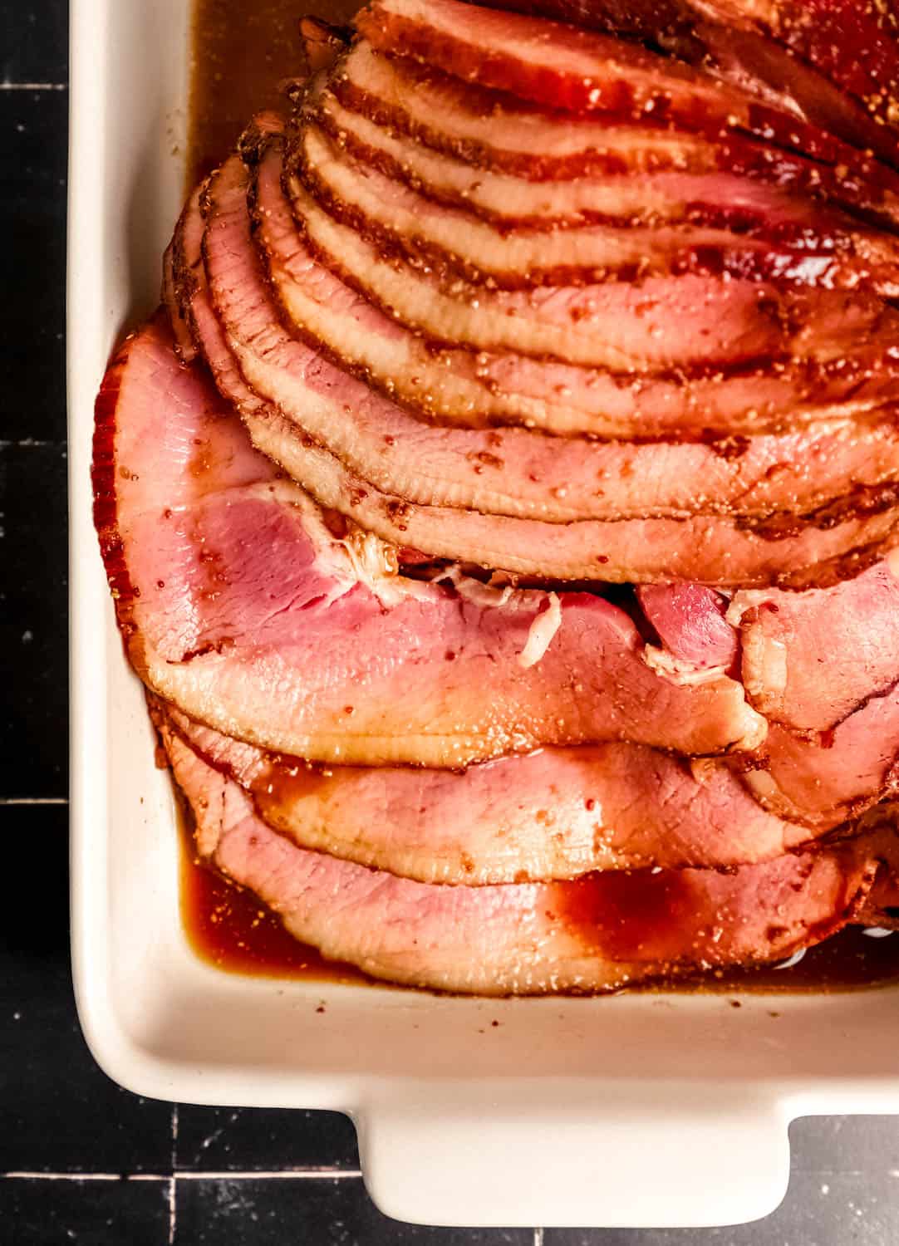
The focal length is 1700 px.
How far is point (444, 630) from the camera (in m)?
0.44
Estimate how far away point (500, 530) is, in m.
0.41
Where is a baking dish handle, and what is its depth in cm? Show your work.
Pixel: (574, 1154)
Endpoints: (361, 1150), (787, 1158)
Span in the image = √((787 - 361)² + (1158 - 1150)²) = 426 px
True span ≈ 10.3 cm
Distance = focal length · true span / span in the image = 1700 · 10.3 / 426 = 41.1 cm
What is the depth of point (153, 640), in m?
0.43
